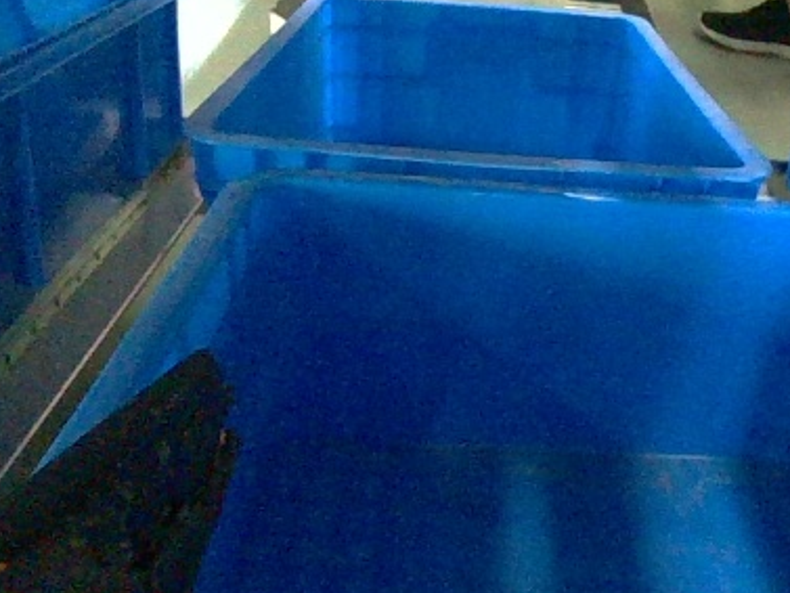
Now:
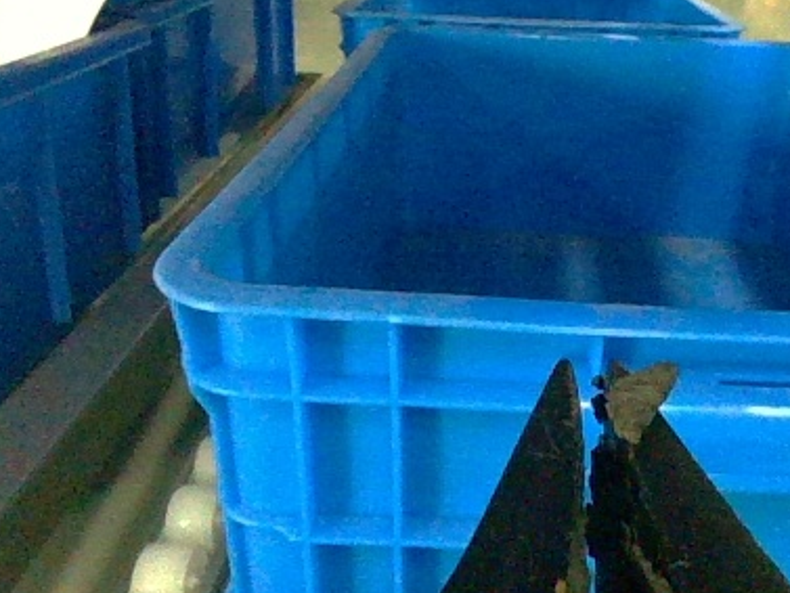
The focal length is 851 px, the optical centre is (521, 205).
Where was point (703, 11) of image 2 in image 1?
[703, 113]
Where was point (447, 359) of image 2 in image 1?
out of view
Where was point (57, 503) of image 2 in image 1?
out of view
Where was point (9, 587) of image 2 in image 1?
out of view
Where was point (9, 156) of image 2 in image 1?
out of view
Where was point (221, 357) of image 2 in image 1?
out of view
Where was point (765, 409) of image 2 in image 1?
out of view
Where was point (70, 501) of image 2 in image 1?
out of view
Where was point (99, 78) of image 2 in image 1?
out of view
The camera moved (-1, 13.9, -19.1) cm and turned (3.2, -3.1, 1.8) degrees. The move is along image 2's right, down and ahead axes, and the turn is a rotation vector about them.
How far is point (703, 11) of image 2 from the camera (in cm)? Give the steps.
Match in image 1: (703, 113)
Lens distortion: small
Corrected for the turn = (703, 113) rotated by (-3.2, 3.1, -1.8) degrees = (749, 154)
Shift in y = 154 - 11 = 143 px
Pixels from centre = 154 - 205 = -51 px
Depth = (focal length * move down - pixels from centre * move ahead) / shift = (851 * 13.9 - (-51) * (-19.1)) / 143 = (11828.9 - 974.1) / 143 = 10854.8 / 143 = 75.9 cm
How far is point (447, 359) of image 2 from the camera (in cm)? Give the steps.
Match in image 1: out of view, so can't triangulate
Depth by eye: about 22.1 cm
